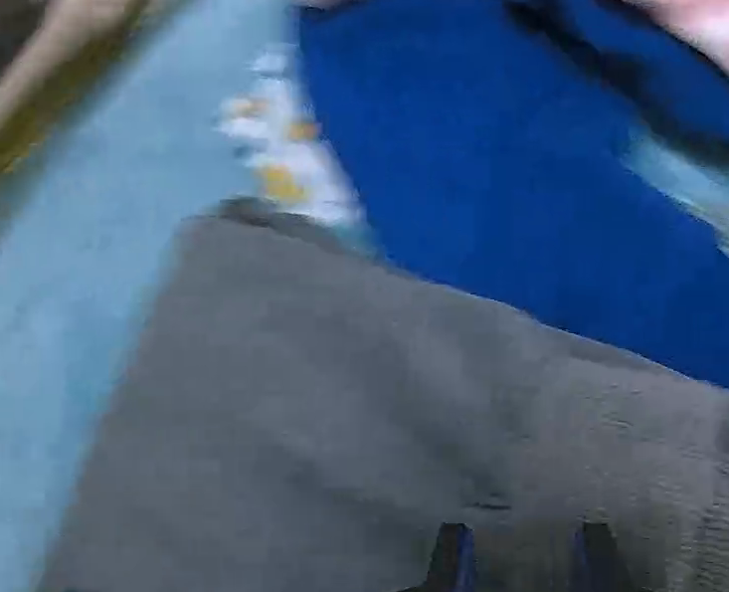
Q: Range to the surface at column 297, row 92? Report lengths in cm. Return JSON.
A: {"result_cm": 36.9}
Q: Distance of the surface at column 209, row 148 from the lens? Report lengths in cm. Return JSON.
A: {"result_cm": 38.9}
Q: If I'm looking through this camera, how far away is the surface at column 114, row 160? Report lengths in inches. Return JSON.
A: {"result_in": 18.1}
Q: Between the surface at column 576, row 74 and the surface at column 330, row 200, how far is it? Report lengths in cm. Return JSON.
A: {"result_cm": 13.2}
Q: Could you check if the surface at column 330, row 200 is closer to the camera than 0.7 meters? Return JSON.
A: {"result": true}
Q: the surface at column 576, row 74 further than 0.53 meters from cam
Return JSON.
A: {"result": false}
